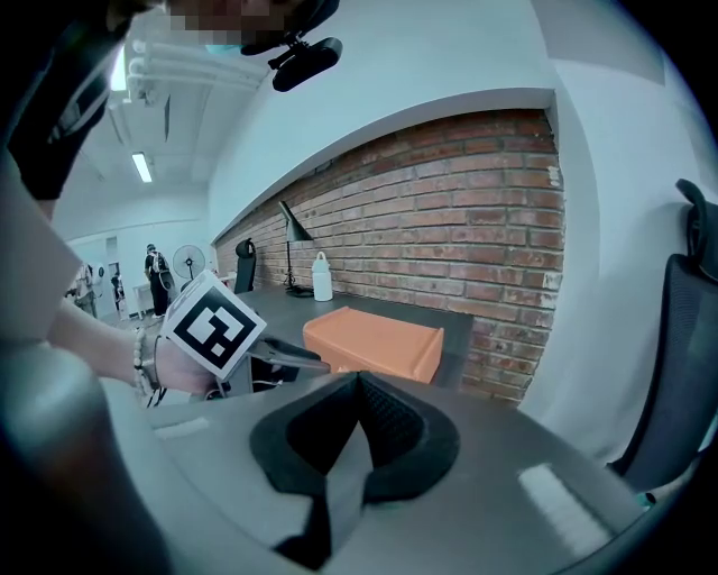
Between the box seen at (376, 343) and point (240, 259), the more distant from the lens is point (240, 259).
Point (458, 252) lies at a distance from the box seen at (376, 343) of about 44 centimetres.
From the viewpoint of this photo, point (476, 299) is 51 centimetres away.
Along the camera's viewing axis, point (227, 158) is 170 centimetres out.
Relative to the camera, point (458, 252) is deeper than point (233, 312) by 39 centimetres.
The scene depth at point (222, 320) is 12 centimetres.
The segment joining point (222, 320) and point (476, 299) has a length of 65 centimetres.
Point (353, 335) is at a depth of 32 centimetres.
